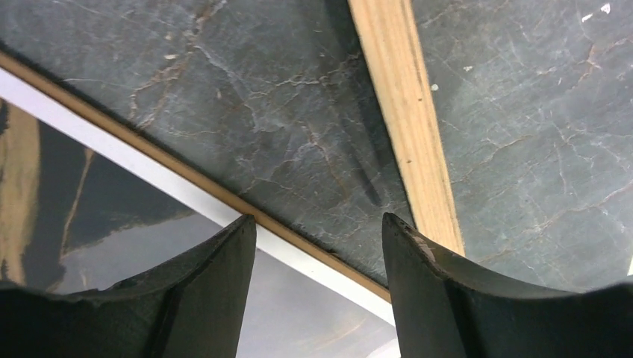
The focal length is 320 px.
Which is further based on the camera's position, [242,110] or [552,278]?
[552,278]

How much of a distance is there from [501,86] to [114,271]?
8.24 inches

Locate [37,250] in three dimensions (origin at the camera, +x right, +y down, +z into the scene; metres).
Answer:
(-0.148, 0.037, 0.167)

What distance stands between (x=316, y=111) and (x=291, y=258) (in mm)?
79

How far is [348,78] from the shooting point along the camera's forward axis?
4.88 inches

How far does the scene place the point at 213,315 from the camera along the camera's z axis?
0.09m

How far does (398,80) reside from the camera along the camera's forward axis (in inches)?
4.69

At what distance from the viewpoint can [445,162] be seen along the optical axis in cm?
14.0

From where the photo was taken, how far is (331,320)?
0.630 ft

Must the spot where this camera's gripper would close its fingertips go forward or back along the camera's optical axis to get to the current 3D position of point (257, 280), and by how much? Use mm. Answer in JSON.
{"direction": "forward", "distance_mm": 27}

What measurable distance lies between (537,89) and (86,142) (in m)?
0.19

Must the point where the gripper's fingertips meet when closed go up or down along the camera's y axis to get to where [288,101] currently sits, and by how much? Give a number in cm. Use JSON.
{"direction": "up", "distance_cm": 5.0}

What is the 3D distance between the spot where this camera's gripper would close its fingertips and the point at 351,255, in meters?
0.03

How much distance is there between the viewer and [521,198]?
150 millimetres

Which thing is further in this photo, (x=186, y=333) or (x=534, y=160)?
(x=534, y=160)

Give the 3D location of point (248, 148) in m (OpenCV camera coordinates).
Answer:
(-0.032, -0.014, 0.139)

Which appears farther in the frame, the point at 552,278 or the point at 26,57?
the point at 552,278

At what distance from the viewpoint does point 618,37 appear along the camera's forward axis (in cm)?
11.5

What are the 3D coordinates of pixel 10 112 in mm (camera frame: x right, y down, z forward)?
(-126, -27, 129)

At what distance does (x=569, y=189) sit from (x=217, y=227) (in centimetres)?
16.7

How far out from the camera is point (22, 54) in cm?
12.2

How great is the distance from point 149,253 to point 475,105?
172 mm

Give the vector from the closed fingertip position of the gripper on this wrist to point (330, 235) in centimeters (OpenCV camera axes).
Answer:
(0.6, 0.9, 1.3)

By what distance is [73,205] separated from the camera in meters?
0.15

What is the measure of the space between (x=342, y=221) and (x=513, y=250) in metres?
0.09

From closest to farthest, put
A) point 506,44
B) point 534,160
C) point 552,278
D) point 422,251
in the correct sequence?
point 422,251
point 506,44
point 534,160
point 552,278

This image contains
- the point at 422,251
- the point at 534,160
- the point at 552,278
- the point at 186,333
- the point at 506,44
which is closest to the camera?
the point at 186,333
